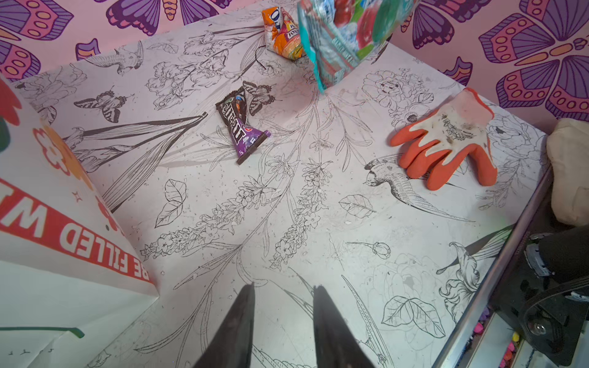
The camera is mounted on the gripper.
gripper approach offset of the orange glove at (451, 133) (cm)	26.7
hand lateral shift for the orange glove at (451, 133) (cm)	right: 27.1
